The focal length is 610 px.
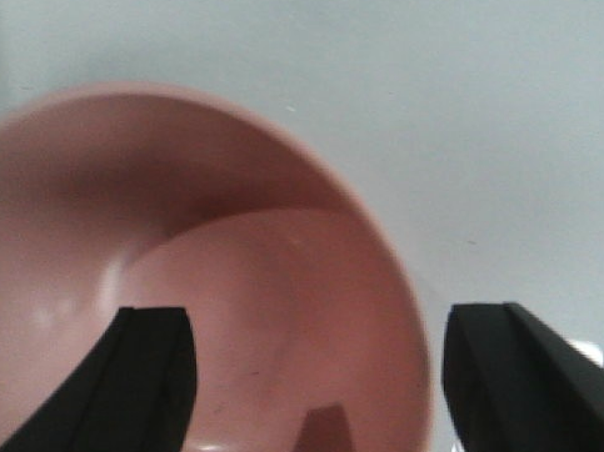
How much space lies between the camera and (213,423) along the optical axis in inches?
8.09

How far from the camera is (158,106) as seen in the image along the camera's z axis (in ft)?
0.492

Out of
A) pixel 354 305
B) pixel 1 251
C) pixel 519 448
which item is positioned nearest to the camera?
pixel 519 448

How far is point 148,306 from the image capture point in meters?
0.195

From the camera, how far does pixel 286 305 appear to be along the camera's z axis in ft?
0.640

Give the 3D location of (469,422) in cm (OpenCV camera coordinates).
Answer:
(2.6, 3.1, 10.0)

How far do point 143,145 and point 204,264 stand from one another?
4.7cm

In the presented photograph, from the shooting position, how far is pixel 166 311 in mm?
109

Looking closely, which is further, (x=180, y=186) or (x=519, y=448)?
(x=180, y=186)

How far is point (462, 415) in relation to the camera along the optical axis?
0.342ft

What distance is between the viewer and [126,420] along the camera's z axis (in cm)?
8.4

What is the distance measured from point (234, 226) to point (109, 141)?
47 millimetres

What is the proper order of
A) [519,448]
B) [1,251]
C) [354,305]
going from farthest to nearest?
[354,305]
[1,251]
[519,448]

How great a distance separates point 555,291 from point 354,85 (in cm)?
9.0

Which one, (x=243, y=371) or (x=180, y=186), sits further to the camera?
(x=243, y=371)

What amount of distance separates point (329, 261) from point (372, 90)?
0.056m

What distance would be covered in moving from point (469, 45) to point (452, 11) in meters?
0.012

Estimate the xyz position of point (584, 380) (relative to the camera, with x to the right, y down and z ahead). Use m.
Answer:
(0.038, 0.021, 0.085)

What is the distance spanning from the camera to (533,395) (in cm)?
8.9

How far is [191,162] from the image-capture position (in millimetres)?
167

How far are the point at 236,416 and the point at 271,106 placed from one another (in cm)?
10.1

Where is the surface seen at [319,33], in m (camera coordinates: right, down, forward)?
(0.006, -0.063, 0.197)

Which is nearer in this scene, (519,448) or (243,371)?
(519,448)
